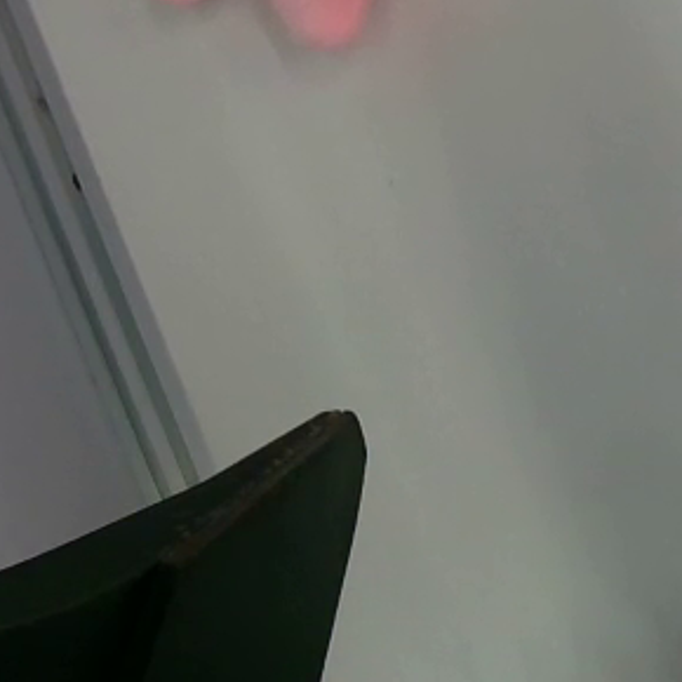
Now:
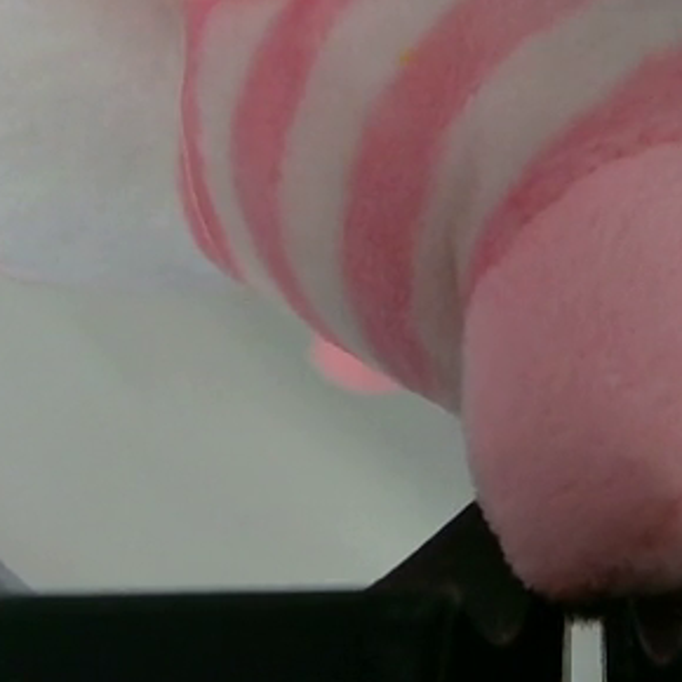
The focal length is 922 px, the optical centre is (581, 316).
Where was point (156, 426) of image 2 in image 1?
[353, 303]
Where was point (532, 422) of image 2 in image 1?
moved
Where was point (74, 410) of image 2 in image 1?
[291, 260]
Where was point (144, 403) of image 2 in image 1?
[353, 279]
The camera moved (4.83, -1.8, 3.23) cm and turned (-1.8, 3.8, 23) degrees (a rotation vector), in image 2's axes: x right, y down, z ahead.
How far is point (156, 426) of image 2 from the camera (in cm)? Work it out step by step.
Same point in image 1: (353, 303)
Lens distortion: small
With the camera's turn undone = (353, 303) rotated by (1.8, -3.8, -23) degrees = (296, 378)
Parallax in x = 296 − 156 = 140 px
Pixels from centre = 296 − 581 = -285 px
Depth = (focal length × move right − pixels from centre × move ahead) ÷ parallax = (922 × 4.83 − (-285) × 3.23) ÷ 140 = (4453.26 − (-920.55)) ÷ 140 = 5373.81 ÷ 140 = 38.4 cm
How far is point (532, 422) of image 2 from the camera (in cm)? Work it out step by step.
Same point in image 1: it moved, so can't triangulate
Depth ≈ 7.7 cm
